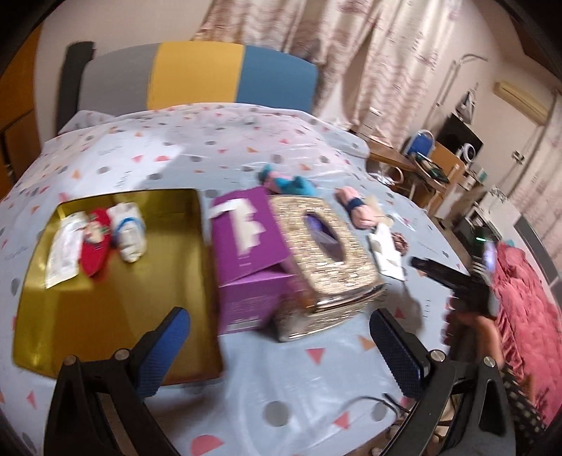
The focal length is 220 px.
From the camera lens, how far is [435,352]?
0.06 m

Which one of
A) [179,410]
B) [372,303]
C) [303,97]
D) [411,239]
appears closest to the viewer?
[179,410]

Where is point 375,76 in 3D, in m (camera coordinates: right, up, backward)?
(0.593, 1.038, -0.923)

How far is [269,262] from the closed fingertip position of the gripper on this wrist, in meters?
0.04

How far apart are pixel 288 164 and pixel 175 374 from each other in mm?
541

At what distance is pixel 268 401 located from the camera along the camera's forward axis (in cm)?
19.3

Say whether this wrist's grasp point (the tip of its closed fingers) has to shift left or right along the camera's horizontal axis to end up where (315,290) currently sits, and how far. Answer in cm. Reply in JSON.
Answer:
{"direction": "right", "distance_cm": 3.4}

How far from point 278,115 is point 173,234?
2.161 ft

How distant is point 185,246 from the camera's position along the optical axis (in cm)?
30.5

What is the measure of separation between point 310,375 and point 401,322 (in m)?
0.20

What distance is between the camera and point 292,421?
0.18 meters

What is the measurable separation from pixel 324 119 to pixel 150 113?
0.92 metres

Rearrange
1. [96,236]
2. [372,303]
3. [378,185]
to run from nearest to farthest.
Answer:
[96,236]
[372,303]
[378,185]

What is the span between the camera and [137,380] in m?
0.05

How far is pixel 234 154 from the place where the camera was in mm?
549

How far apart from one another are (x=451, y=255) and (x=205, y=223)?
735mm

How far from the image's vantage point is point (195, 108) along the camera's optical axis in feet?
2.28

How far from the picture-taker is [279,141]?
59.4 cm

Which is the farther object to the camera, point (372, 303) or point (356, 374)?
point (372, 303)

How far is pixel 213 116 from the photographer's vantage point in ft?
2.23

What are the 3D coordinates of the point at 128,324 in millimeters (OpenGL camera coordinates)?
(-182, -96, -201)

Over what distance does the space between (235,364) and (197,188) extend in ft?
1.11

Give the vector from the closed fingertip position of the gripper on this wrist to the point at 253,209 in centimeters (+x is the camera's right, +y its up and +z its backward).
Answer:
(-2.3, 6.7, -6.3)

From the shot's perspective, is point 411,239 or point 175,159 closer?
point 175,159

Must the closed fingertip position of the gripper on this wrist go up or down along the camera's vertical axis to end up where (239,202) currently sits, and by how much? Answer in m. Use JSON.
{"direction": "up", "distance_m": 0.075}

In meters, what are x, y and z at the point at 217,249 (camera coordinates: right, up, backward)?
(-0.051, -0.004, -0.173)
